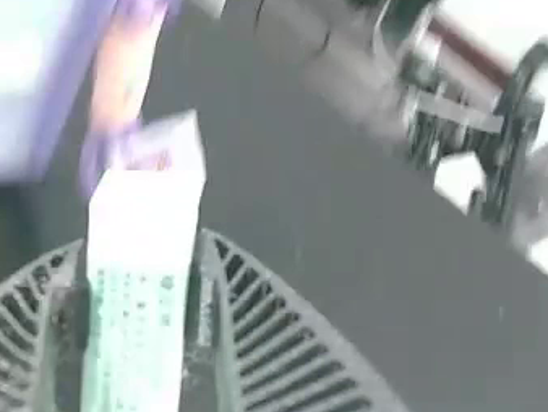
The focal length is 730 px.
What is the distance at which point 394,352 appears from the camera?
0.379 m

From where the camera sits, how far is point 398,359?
37.8cm

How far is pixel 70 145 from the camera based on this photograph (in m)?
0.343

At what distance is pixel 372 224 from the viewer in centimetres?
41.1

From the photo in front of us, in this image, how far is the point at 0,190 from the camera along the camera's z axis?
31.0cm

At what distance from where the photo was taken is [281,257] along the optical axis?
0.369 metres

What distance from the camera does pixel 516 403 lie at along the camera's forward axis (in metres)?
0.404

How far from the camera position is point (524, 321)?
1.426ft
